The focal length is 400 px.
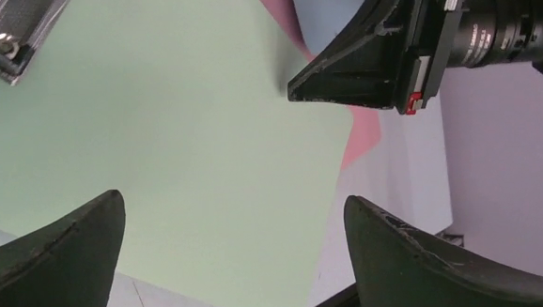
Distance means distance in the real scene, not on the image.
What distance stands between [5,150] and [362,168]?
382 millimetres

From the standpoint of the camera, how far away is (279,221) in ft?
1.068

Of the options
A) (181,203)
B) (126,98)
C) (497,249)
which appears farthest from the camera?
(497,249)

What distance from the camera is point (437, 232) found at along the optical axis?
2.288 feet

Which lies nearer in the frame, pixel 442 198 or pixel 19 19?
pixel 19 19

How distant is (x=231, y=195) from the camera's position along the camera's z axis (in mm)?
285

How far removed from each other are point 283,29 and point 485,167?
24.11 inches

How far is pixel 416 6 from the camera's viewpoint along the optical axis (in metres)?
0.264

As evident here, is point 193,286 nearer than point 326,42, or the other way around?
point 193,286

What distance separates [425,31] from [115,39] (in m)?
0.195

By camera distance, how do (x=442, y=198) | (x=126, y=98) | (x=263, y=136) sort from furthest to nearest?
1. (x=442, y=198)
2. (x=263, y=136)
3. (x=126, y=98)

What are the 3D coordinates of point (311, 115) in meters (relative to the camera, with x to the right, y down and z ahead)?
(0.035, -0.033, 0.365)

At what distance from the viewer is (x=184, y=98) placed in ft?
0.833

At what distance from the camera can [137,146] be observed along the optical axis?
22.6 centimetres

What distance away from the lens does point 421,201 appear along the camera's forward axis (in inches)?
25.21

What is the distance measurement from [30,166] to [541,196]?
0.814 metres

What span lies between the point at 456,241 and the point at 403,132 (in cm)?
30.8

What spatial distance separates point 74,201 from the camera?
19.8cm

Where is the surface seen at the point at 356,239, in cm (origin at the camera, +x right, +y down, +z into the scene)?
(2.9, 3.0, 14.2)

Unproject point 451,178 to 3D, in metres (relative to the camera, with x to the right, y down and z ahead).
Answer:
(0.352, 0.050, 0.825)

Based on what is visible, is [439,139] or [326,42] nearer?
[326,42]

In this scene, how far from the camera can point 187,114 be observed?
255mm

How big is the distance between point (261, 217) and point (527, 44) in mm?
218
